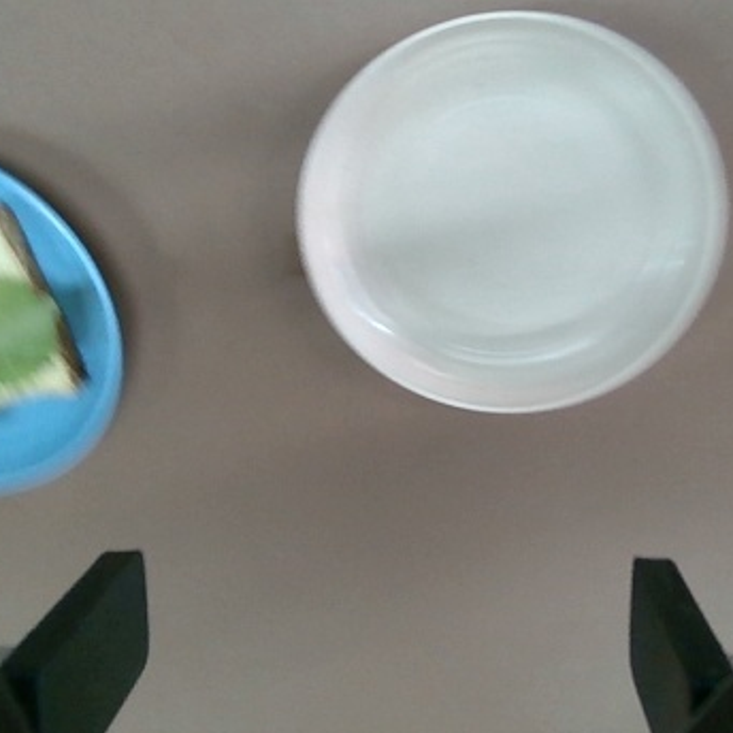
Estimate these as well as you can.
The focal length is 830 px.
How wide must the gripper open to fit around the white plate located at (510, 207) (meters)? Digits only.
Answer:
0.204
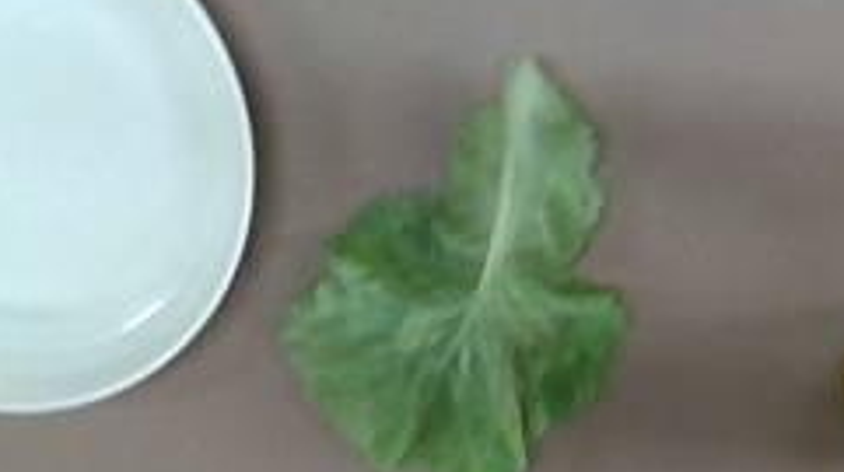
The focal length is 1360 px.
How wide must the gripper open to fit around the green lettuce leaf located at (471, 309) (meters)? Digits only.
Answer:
0.144
